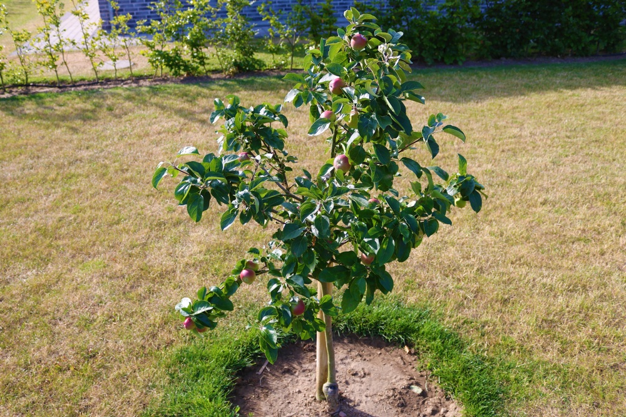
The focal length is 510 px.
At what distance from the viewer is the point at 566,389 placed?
259 centimetres

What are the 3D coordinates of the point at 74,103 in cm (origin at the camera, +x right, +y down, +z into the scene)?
(-316, -140, 682)

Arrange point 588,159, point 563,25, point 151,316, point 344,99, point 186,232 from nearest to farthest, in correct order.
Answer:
point 344,99, point 151,316, point 186,232, point 588,159, point 563,25

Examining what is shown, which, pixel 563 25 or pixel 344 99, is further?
pixel 563 25

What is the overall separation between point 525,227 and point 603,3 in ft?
23.4

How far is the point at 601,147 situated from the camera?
5.38 metres

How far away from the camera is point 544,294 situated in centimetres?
328

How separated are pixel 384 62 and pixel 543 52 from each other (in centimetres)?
896

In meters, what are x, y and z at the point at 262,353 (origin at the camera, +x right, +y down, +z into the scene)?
(-0.28, 0.80, 2.83)

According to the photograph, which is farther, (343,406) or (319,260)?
(343,406)

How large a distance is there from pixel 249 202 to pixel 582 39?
927 cm

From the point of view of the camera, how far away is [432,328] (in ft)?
9.58

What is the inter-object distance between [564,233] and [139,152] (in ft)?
13.4

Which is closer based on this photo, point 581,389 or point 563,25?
point 581,389

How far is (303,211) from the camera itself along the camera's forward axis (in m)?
1.65

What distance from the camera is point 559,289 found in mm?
3307

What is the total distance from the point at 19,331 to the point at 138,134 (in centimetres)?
327

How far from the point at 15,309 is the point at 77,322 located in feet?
1.46

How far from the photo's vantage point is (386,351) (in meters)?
2.85

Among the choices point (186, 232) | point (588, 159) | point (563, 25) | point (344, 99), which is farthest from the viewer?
point (563, 25)

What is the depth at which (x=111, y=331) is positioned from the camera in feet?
9.84

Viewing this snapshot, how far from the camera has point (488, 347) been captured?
2.85 meters

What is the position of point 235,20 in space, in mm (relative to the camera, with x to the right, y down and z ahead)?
(-1235, -2976, 8141)
